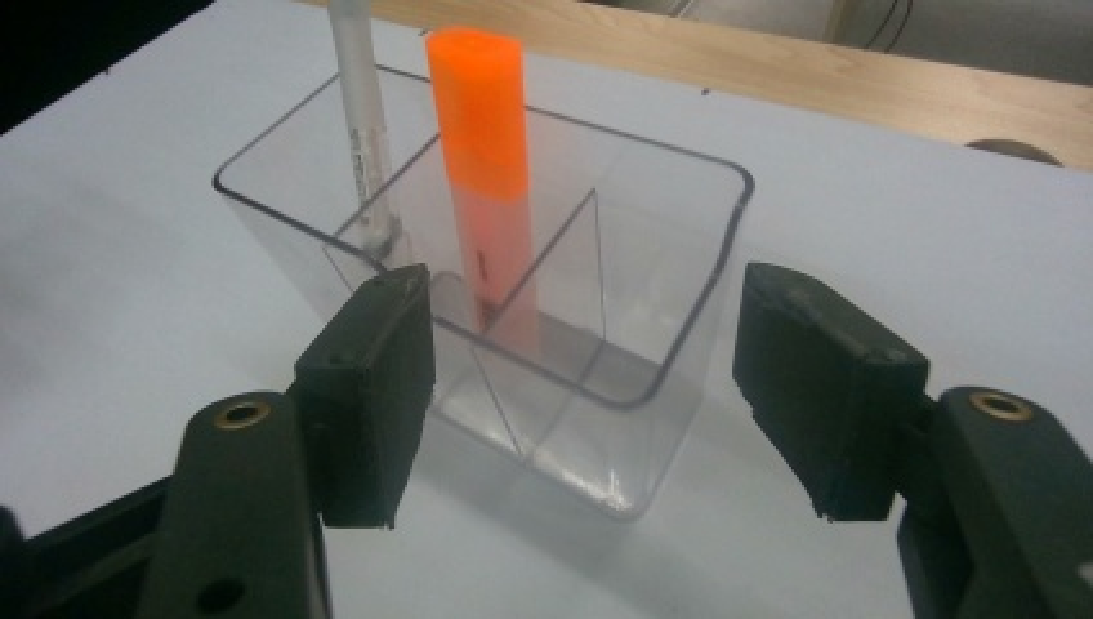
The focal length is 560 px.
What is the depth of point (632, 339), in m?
0.216
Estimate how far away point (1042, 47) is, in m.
1.399
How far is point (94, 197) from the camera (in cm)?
31.5
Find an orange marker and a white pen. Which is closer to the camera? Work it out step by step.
Orange marker: pixel (483, 166), depth ≈ 15.0 cm
White pen: pixel (362, 127), depth ≈ 17.1 cm
Depths: 15.0 < 17.1
Answer: orange marker
